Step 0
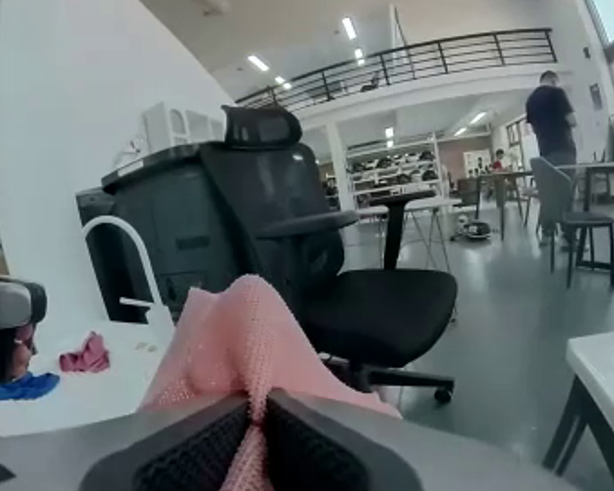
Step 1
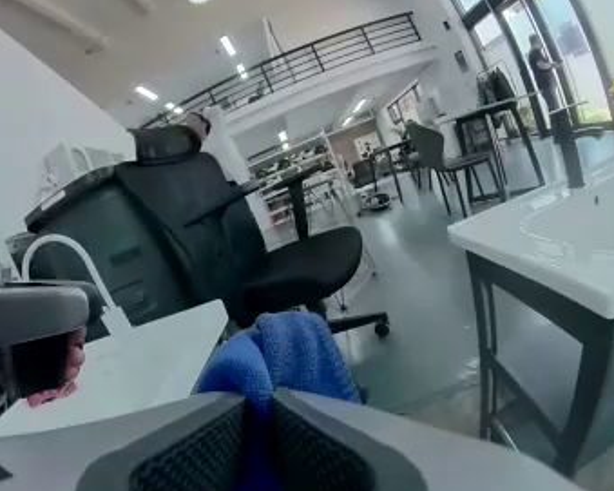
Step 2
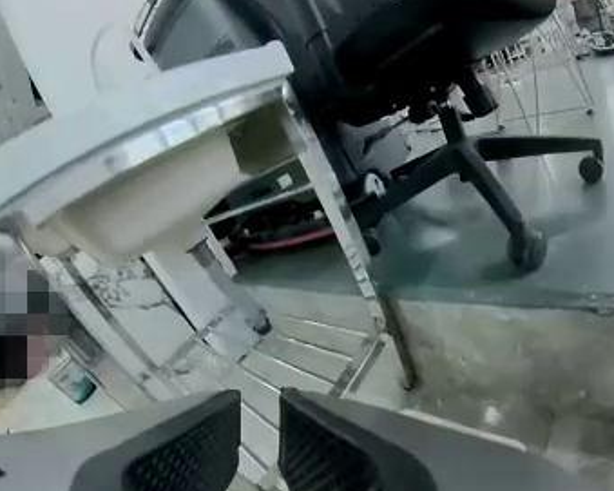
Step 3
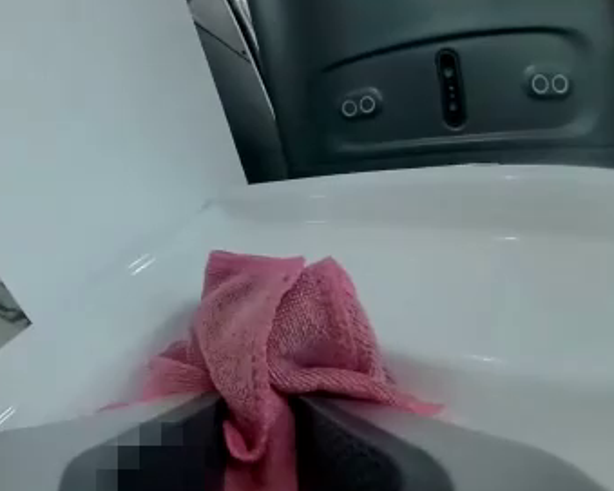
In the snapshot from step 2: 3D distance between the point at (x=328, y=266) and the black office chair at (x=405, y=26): 58 centimetres.
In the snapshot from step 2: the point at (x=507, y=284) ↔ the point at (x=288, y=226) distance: 67 centimetres.
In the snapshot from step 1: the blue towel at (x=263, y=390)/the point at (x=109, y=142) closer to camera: The blue towel at (x=263, y=390).
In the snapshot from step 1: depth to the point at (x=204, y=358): 45 centimetres.
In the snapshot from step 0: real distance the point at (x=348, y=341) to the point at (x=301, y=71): 649 centimetres.
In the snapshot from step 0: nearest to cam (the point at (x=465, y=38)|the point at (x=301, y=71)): The point at (x=465, y=38).
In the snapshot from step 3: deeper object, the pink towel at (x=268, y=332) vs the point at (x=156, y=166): The point at (x=156, y=166).
